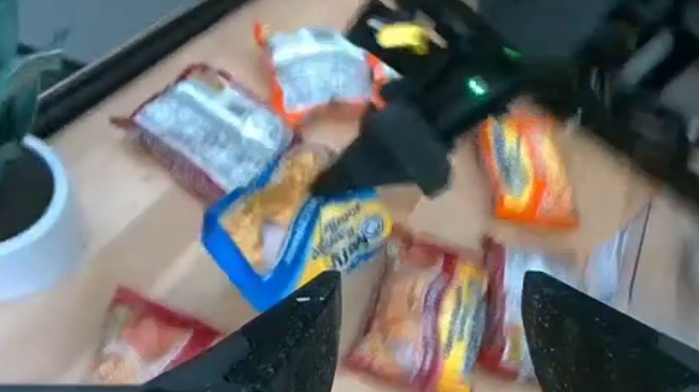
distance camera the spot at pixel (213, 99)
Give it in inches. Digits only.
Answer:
17.4
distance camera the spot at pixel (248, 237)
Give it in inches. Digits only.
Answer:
14.6
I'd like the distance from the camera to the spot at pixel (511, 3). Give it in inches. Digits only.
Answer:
9.1
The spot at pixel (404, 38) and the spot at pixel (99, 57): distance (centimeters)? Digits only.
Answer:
30.1
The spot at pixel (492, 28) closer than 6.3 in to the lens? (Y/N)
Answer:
N
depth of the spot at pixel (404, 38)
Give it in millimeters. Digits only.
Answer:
295
